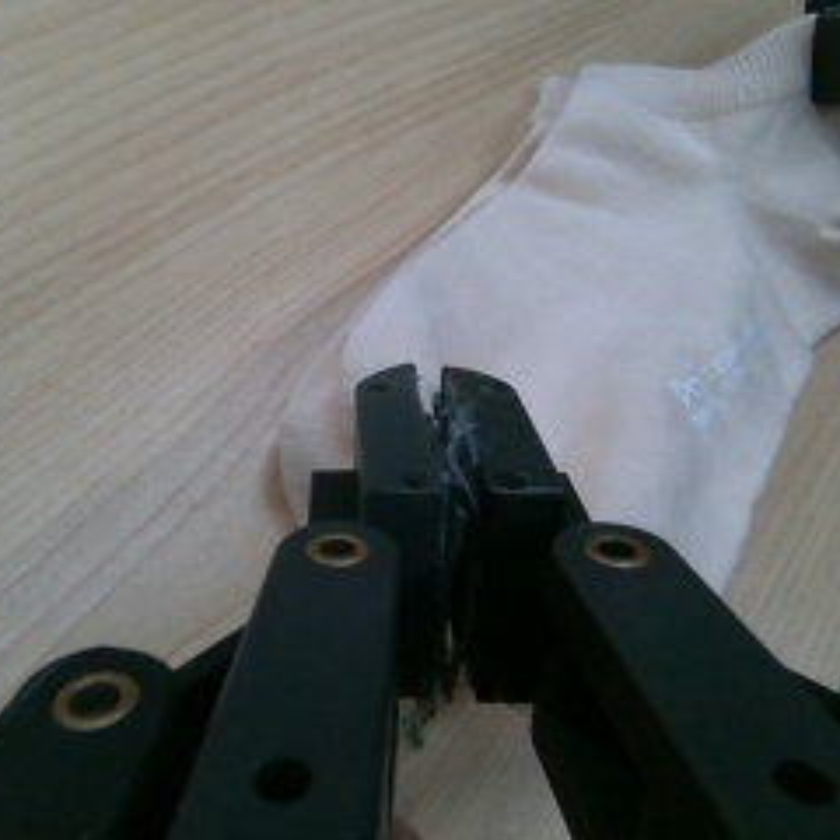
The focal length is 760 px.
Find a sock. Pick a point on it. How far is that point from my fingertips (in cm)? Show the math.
Where the fingertips would meet: pixel (418, 470), depth ~ 11.4 cm
Sock: pixel (638, 274), depth ~ 16.8 cm
Forward = object depth - fingertip depth = 16.8 - 11.4 = 5.4 cm
Right of the fingertips ~ 5.4 cm
Down from the fingertips ~ -4.0 cm
Straight-line distance = sqrt(forward**2 + right**2 + down**2) = sqrt(5.4**2 + 5.4**2 + (-4.0)**2) = 8.6 cm
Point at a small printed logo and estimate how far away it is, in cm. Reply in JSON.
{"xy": [722, 376], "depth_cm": 15.8}
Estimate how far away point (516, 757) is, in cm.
11.9
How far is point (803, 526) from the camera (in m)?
0.158
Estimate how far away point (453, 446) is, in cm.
9.3
